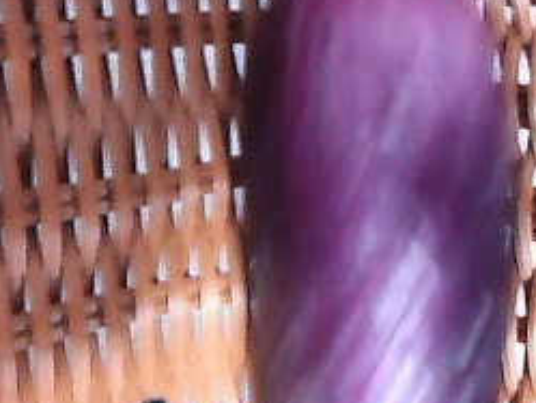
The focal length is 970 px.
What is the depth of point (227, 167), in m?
0.190
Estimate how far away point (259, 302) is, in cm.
17.4
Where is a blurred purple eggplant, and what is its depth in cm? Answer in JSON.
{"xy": [377, 356], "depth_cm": 16.2}
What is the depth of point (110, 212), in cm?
17.9
